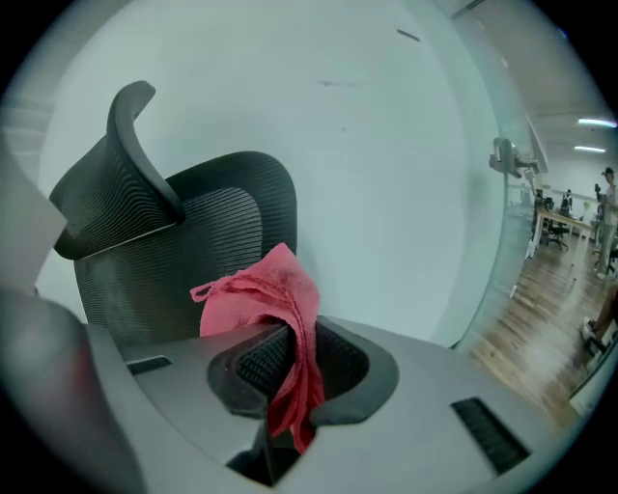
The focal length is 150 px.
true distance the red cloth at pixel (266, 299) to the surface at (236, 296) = 3 cm
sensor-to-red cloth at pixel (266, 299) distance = 10 cm
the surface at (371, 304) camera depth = 30 cm
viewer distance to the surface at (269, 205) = 13 cm
